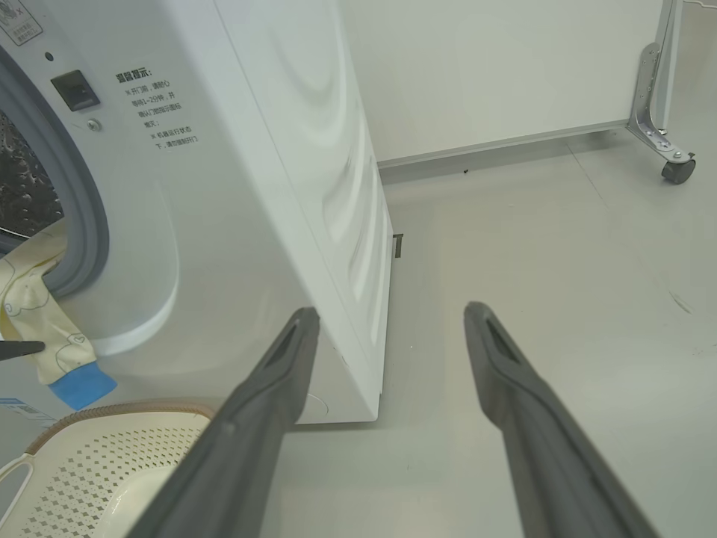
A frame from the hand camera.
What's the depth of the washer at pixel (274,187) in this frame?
The camera is separated from the washer at pixel (274,187) by 289 millimeters.
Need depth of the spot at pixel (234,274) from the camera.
The image puts the spot at pixel (234,274) at a depth of 324 millimeters.
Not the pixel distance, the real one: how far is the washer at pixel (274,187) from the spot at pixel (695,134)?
The straight-line distance between the washer at pixel (274,187) and the spot at pixel (695,134) is 1065 millimeters.
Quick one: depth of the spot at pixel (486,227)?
The camera's distance to the spot at pixel (486,227) comes out to 772 millimeters.
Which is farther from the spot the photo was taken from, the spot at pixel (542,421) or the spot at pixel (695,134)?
Between the spot at pixel (542,421) and the spot at pixel (695,134), the more distant from the lens is the spot at pixel (695,134).
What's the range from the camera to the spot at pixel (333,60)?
The spot at pixel (333,60) sits 480 millimeters from the camera.
